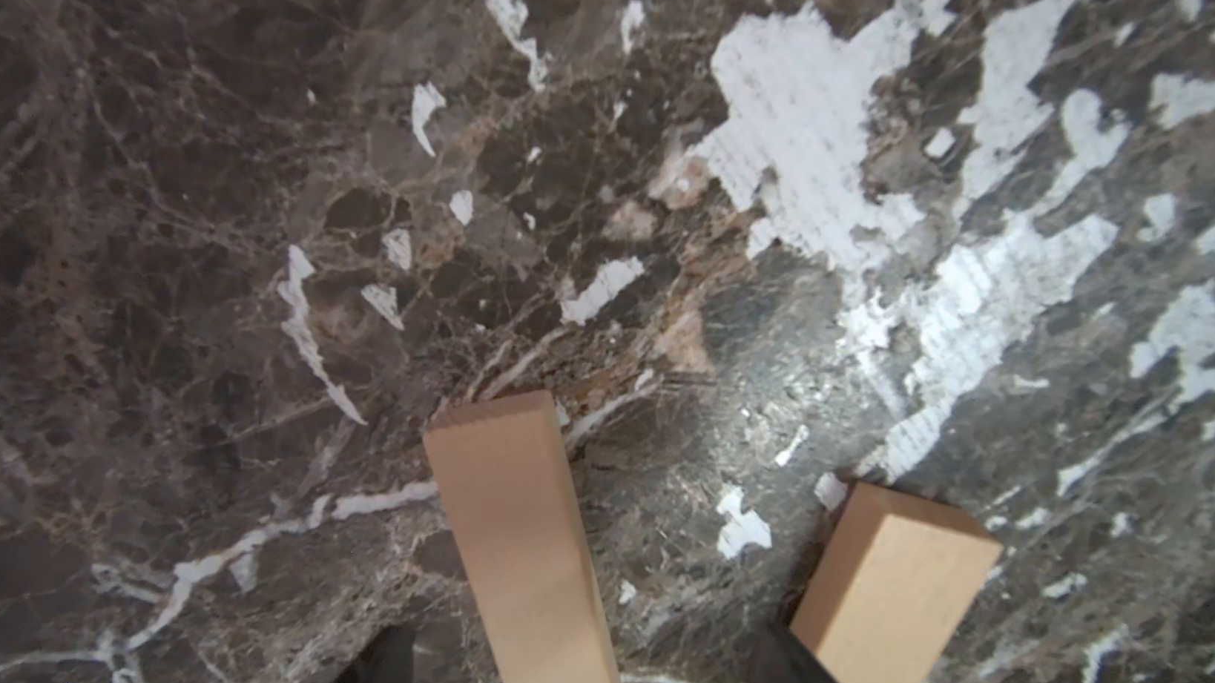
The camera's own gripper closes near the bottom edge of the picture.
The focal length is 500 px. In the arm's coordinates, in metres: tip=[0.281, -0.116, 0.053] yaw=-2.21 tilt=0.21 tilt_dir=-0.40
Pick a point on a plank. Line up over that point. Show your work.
Plank: pixel (519, 569)
Where the gripper would land: (589, 567)
Offset right in the picture ≈ -0.016 m
Offset up in the picture ≈ 0.000 m
Picture right, in the arm's axes = (cos(yaw), sin(yaw)) = (cos(-2.21), sin(-2.21)) = (-0.597, -0.803)
Picture up, in the arm's axes = (-sin(yaw), cos(yaw)) = (0.803, -0.597)
Move = offset right × picture right + offset up × picture up = -0.016 × (-0.597, -0.803) + 0.000 × (0.803, -0.597) = (0.010, 0.013) m
Target = tip + move = (0.281, -0.116) + (0.010, 0.013) = (0.291, -0.103) m
Distance to move = √(0.010² + 0.013²) = 0.016 m
Lined up already (within 0.02 m)? 0.016 < 0.02, so yes
